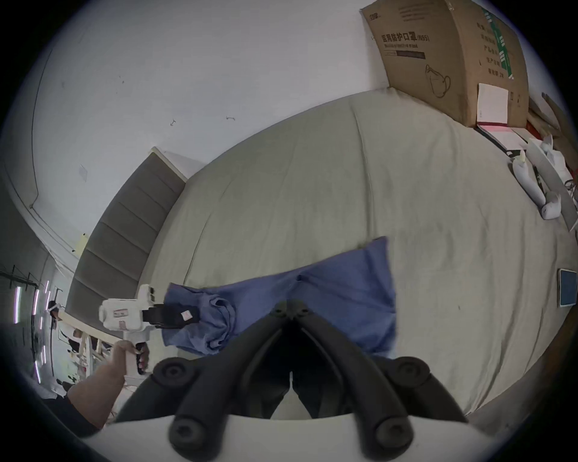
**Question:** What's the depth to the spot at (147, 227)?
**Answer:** 0.768 m

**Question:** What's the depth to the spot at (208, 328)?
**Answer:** 0.270 m

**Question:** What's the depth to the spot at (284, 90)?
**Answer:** 0.707 m

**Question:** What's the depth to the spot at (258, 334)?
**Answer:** 0.071 m

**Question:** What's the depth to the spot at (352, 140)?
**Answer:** 0.428 m

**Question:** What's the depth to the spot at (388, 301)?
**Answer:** 0.188 m

